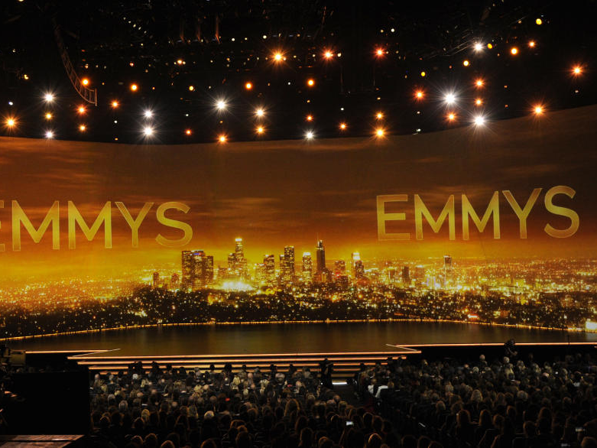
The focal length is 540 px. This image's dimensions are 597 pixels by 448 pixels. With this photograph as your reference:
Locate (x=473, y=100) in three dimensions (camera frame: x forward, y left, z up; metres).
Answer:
(16.92, -5.39, 3.81)

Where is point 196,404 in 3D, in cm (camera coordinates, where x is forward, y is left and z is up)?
(805, 153, -271)

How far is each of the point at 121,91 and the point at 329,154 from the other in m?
7.94

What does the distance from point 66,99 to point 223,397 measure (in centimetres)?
1077

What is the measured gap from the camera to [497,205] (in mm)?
18439

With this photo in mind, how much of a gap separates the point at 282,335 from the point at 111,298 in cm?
629

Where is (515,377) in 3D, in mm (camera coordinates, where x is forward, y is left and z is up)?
(9762, -3844, -2720)

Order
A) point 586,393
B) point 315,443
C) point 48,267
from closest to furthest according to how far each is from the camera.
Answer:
point 315,443 → point 586,393 → point 48,267

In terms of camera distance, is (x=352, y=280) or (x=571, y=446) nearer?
(x=571, y=446)

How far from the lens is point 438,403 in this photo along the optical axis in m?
7.14

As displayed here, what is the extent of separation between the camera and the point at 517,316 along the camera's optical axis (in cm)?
1788

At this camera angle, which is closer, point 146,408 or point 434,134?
point 146,408

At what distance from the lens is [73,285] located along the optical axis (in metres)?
18.0

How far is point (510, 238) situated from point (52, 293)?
15421 mm

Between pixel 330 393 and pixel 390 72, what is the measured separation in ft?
31.3

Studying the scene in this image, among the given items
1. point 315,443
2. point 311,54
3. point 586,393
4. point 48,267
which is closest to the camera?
point 315,443

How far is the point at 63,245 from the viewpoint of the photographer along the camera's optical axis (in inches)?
704

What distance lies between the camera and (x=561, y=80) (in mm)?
15534

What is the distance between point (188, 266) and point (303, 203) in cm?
480

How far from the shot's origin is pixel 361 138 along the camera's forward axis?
787 inches

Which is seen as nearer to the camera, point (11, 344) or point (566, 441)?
point (566, 441)

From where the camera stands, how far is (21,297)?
1725 cm

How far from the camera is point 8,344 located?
16.3m
